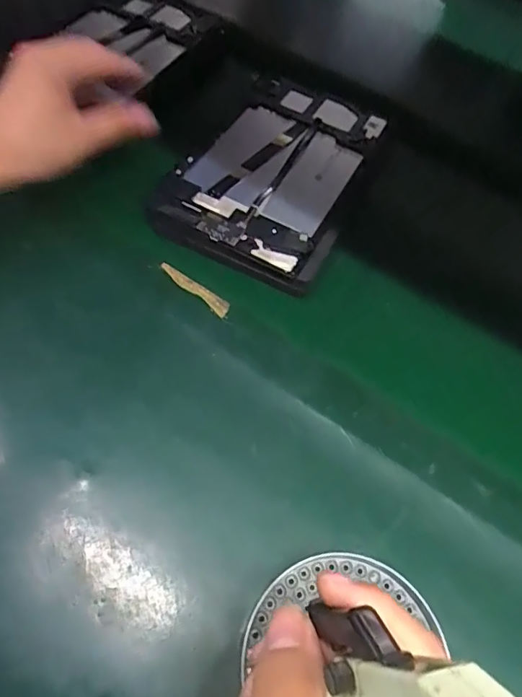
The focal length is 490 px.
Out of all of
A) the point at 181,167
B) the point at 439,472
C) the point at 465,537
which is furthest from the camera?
the point at 181,167

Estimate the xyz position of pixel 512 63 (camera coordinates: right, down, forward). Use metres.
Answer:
(0.432, -0.488, 0.840)

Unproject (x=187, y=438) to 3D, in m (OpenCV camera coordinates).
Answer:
(-0.052, 0.063, 0.343)

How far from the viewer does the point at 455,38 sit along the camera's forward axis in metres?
0.821

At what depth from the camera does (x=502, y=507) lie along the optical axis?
0.338 meters

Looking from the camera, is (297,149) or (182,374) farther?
(297,149)

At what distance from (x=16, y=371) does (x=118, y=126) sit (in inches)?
7.88

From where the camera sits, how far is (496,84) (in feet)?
2.856

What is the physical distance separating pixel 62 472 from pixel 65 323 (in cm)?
12.2

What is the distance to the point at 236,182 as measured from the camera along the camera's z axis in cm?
44.3

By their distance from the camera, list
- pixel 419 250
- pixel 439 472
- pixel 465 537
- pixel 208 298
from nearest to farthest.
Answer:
1. pixel 465 537
2. pixel 439 472
3. pixel 208 298
4. pixel 419 250

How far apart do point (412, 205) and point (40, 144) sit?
848mm

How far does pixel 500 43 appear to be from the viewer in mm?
818

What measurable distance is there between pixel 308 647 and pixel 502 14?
95.8cm

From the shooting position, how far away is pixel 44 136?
0.342m

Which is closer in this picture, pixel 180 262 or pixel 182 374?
pixel 182 374

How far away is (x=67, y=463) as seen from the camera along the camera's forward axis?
332mm

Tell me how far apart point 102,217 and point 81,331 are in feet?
0.359

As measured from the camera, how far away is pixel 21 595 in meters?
0.289

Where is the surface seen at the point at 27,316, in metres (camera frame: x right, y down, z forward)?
(-0.183, -0.025, 0.384)

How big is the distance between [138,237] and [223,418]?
0.180 metres

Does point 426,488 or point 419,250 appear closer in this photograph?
point 426,488

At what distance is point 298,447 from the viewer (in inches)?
13.46
